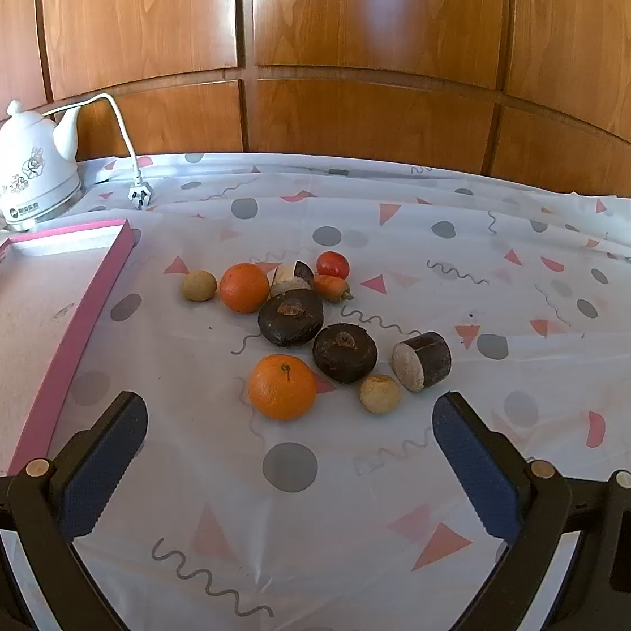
Q: Quick check: width of the orange seen at 282,381?
[a] 0.039 m
[b] 0.009 m
[c] 0.083 m
[d] 0.018 m
A: a
Q: From the small tan fruit seen at 380,391, how far is the orange seen at 282,381?
[a] 0.037 m
[b] 0.059 m
A: b
